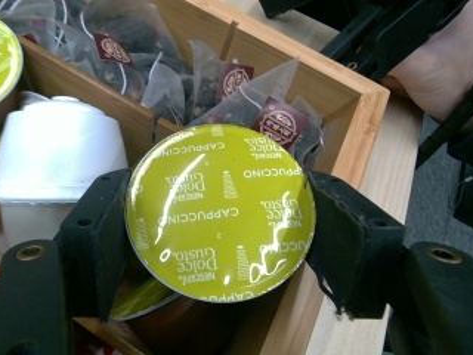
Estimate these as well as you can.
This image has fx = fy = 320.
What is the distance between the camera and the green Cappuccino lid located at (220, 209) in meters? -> 0.083
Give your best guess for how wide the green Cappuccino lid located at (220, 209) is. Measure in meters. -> 0.049
